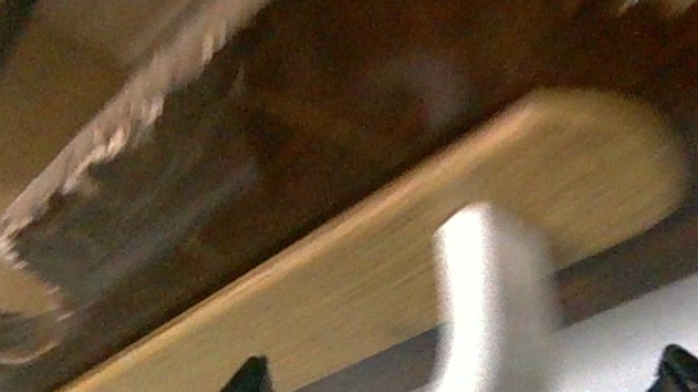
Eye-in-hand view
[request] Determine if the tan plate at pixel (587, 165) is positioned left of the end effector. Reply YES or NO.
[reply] NO.
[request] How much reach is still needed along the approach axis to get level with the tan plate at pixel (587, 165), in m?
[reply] 0.009 m.
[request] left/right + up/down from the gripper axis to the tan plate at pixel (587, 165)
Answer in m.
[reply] 0.019 m to the right; 0.026 m up.
